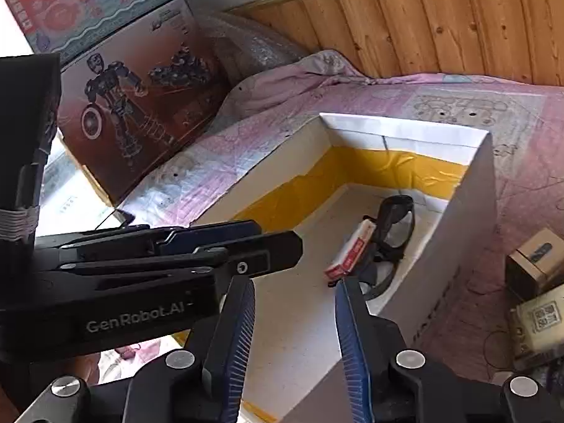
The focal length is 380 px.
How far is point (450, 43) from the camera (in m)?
0.62
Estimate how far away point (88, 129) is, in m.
0.74
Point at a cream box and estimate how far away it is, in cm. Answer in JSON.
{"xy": [556, 319], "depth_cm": 23.1}
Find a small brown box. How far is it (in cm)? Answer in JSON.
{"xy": [538, 260], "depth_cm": 27.1}
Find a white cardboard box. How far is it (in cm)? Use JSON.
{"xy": [472, 215], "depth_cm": 30.6}
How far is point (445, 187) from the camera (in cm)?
39.2
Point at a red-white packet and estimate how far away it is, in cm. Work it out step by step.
Pixel: (351, 248)
Edges: (329, 283), (373, 223)
Apparent size = sqrt((373 - 329)^2 + (283 - 223)^2) = 74 px
Real size: about 8.3 cm
Distance from the camera = focal length * real size / apparent size = 380 * 8.3 / 74 = 42.6 cm
